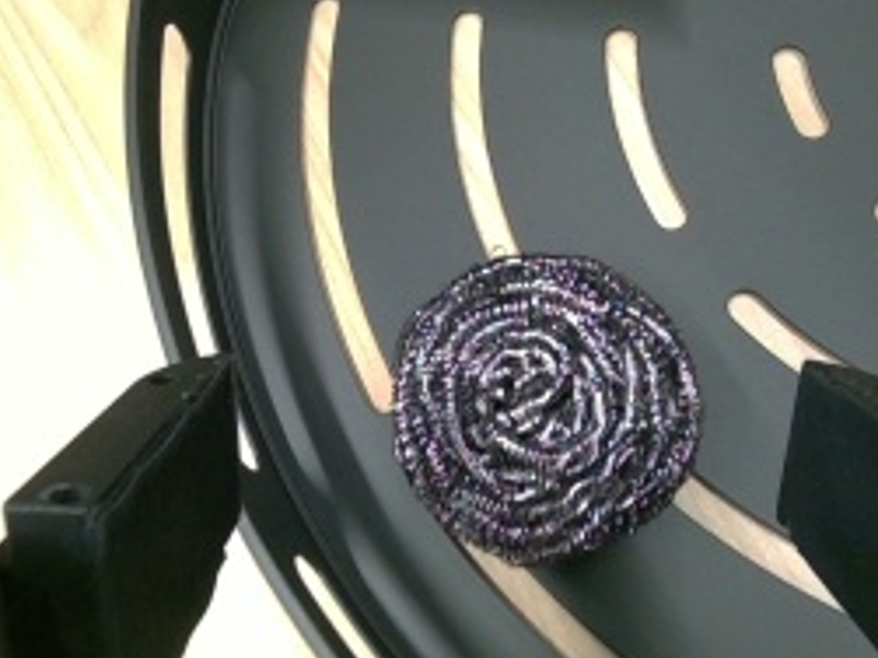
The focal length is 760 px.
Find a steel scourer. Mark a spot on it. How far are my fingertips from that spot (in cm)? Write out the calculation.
Where the fingertips would meet: at (496, 386), depth ≈ 11.2 cm
Steel scourer: at (547, 404), depth ≈ 13.4 cm
Ahead = object depth − fingertip depth = 13.4 − 11.2 = 2.2 cm
Right of the fingertips ≈ 1.1 cm
Down from the fingertips ≈ 0.4 cm
Total distance = √(ahead² + right² + down²) = √(2.2² + 1.1² + 0.4²) = 2.5 cm
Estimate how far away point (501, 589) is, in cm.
16.7
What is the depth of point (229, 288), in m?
0.19
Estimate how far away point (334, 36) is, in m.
0.21
